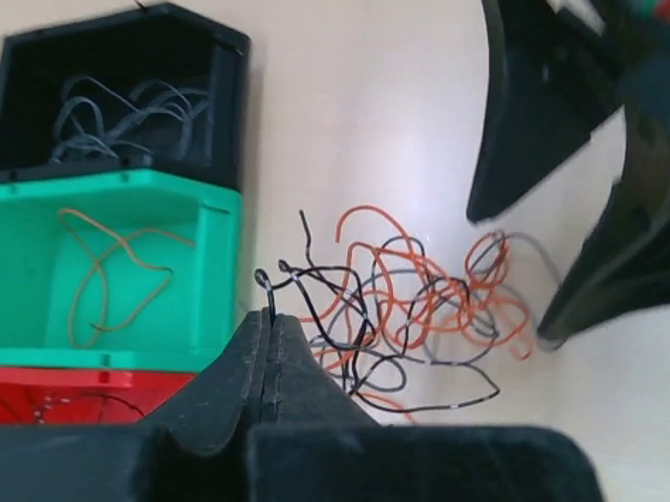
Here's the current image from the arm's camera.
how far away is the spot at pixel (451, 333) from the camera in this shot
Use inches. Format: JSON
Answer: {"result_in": 13.7}
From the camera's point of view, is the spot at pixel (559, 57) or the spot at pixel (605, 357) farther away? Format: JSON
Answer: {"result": "spot at pixel (605, 357)"}
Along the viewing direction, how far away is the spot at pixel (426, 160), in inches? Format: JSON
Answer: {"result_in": 15.0}
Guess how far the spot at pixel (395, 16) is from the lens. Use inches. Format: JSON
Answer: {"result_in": 16.3}
